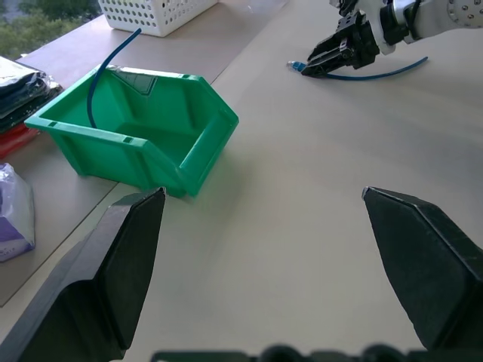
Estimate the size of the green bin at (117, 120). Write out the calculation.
Real size: about 18.5 cm
Opposite edges: (47, 105), (224, 144)
Size in the image = sqrt((224 - 47)^2 + (144 - 105)^2) = 181 px
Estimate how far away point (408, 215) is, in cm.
8.0
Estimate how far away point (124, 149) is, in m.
0.260
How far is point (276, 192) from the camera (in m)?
0.304
